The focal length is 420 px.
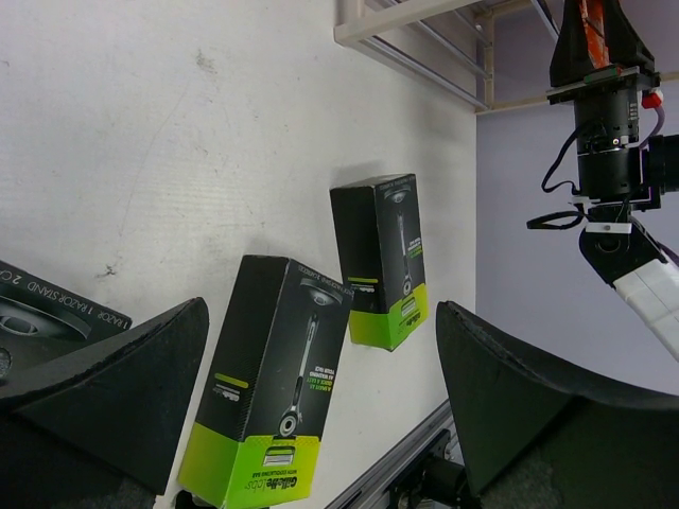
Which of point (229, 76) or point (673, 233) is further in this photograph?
point (673, 233)

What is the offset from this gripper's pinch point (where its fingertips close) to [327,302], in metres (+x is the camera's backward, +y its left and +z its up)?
(-0.212, 0.004, -0.020)

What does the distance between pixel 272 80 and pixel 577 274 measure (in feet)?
2.211

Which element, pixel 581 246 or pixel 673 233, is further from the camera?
pixel 673 233

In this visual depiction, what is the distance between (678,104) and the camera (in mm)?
661

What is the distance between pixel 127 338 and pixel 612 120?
1.587 ft

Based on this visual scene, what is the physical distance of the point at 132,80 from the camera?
273mm

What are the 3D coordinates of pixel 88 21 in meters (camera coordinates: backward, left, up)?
(-0.251, 0.151, 0.144)

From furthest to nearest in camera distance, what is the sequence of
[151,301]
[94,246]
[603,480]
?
[151,301] > [94,246] > [603,480]

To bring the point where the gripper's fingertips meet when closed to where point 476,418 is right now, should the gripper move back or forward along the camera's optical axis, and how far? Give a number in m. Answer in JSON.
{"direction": "back", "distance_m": 0.043}

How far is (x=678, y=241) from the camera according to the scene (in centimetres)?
68.1

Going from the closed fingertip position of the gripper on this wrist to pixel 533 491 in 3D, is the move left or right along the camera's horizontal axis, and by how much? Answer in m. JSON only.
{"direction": "right", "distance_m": 0.041}

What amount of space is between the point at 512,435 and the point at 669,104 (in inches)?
32.29

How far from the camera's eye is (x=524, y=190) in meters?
0.812

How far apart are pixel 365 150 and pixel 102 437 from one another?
45.3 centimetres

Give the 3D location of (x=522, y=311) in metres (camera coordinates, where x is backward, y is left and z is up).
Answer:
(-0.841, -0.375, -0.105)

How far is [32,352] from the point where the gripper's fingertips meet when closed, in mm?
142

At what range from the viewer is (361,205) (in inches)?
16.83

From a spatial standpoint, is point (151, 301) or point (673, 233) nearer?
point (151, 301)

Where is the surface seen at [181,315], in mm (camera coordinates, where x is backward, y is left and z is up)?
(-125, 47, -17)

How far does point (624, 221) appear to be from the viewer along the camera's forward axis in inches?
16.86

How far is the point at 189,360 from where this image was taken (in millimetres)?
130

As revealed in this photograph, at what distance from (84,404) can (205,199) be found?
0.859 feet

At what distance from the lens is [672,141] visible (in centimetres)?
40.3

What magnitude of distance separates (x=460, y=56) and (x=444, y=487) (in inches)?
26.44

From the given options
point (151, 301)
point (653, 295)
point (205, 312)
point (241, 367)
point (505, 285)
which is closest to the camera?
point (205, 312)

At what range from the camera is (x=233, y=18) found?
1.105ft
